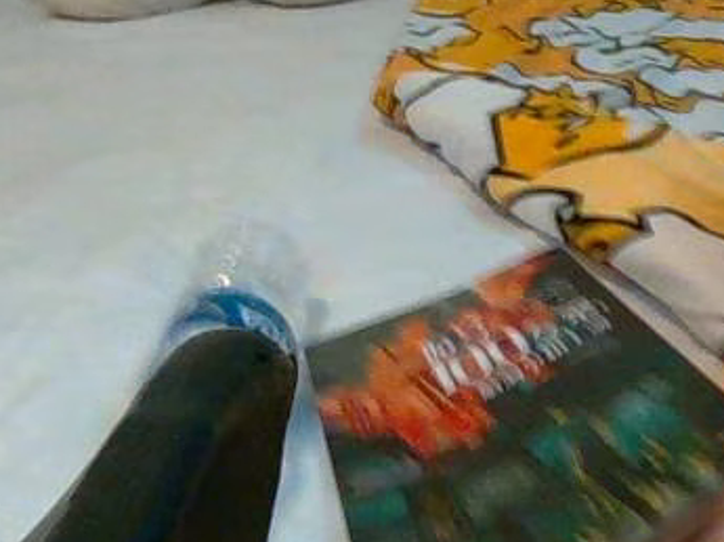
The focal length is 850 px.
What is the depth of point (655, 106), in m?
0.68
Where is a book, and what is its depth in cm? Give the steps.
Position in the image: (506, 456)
Opposite edges: (347, 516), (708, 378)
Size in the image = √((708 - 347)² + (516 - 378)²) = 386 px
Real size ≈ 14.0 cm
Distance from the camera = focal length · real size / size in the image = 850 · 14.0 / 386 = 30.8 cm
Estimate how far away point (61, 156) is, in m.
0.69
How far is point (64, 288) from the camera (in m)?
0.50
